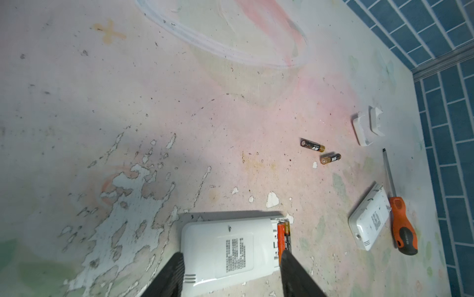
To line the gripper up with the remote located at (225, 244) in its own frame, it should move 0.1 inches left and 1.8 inches down.
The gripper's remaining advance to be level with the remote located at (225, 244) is 1.8 inches.
